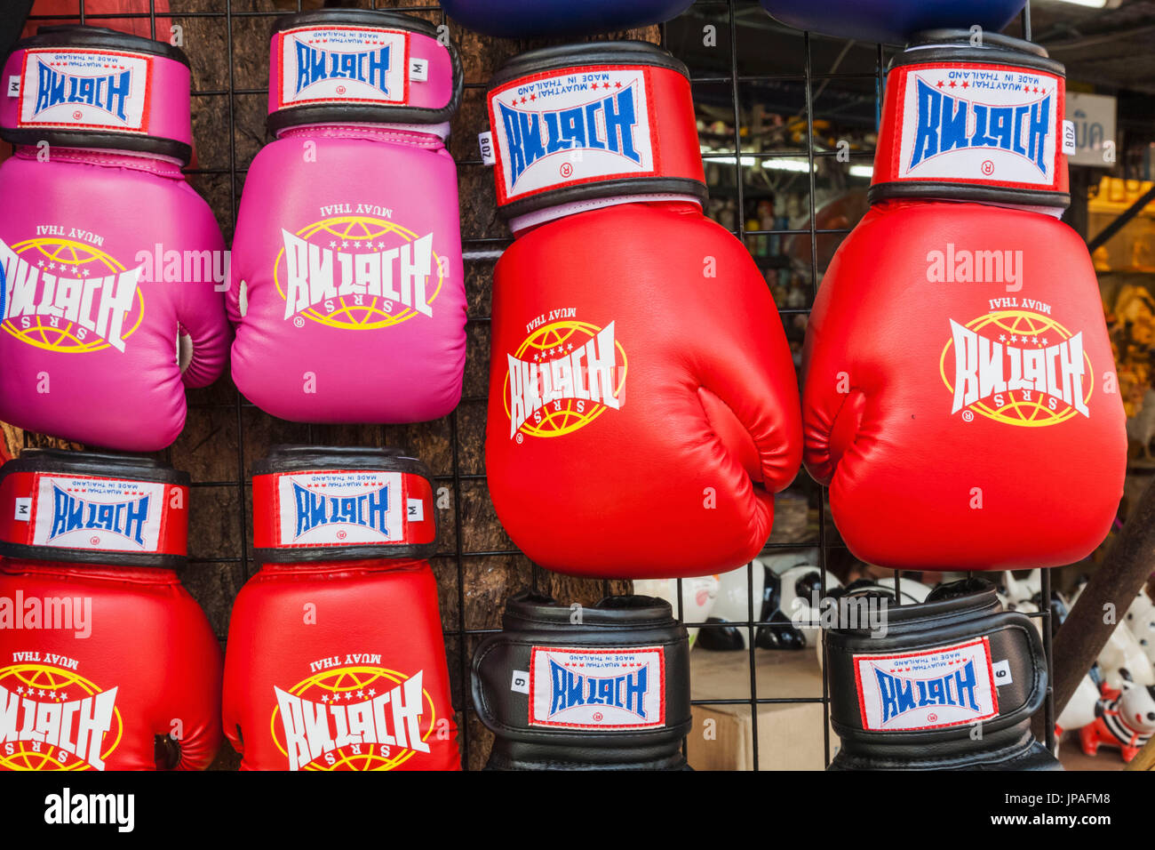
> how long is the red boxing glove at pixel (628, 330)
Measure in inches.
About 10.6 in, I think.
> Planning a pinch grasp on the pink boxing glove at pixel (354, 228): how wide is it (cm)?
Probably around 11.3 cm.
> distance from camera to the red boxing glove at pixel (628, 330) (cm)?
65.7 cm from the camera.
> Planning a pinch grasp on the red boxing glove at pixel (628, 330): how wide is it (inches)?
Around 5.6 in across.
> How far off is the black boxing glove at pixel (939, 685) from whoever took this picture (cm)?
The black boxing glove at pixel (939, 685) sits about 66.4 cm away.
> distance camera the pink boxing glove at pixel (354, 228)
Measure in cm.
Around 67.9 cm.
